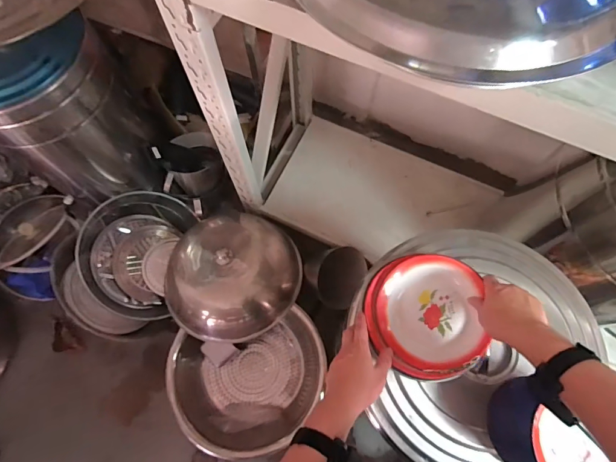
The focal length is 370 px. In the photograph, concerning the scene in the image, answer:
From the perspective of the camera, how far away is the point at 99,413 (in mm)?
1421

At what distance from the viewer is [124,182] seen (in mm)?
1469

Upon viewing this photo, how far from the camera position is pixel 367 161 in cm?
156.2

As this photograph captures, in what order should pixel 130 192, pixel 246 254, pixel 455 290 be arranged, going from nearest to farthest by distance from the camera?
pixel 455 290 → pixel 246 254 → pixel 130 192

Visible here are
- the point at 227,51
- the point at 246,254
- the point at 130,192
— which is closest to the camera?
the point at 227,51

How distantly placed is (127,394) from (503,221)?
1580 millimetres

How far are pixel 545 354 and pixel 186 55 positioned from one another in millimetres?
820

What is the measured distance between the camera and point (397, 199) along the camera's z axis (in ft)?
5.008

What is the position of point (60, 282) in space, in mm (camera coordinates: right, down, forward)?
(-845, 176, 1264)

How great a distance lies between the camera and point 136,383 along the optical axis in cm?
146.6

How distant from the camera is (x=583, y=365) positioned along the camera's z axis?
0.422m

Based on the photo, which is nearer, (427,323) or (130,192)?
(427,323)

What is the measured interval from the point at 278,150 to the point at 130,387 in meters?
1.142

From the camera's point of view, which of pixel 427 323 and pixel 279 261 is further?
pixel 279 261

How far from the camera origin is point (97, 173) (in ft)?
4.520

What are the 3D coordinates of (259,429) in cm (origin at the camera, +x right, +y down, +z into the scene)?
(-18.2, 74.5, 138.8)

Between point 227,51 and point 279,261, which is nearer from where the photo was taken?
point 227,51

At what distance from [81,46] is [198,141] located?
1.713 ft

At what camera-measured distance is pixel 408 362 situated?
2.037 feet

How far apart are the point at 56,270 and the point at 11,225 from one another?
355 millimetres

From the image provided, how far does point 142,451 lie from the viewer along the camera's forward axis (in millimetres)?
1396

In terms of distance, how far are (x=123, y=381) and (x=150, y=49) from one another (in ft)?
4.339

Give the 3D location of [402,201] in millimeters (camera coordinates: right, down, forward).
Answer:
(387, -120, 1516)
